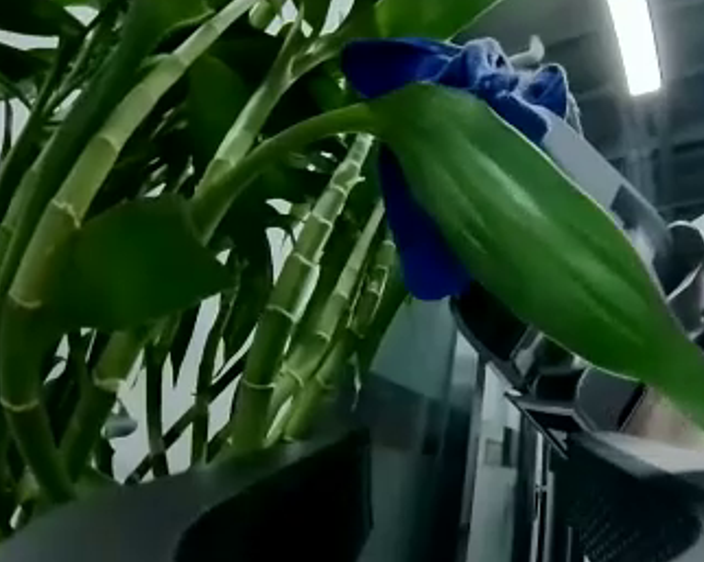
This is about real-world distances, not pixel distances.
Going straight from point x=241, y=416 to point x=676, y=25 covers 94.3 in.
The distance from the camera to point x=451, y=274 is 5.8 in.
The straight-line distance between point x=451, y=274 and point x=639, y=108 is 94.4 in.
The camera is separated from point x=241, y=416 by 6.5 in.
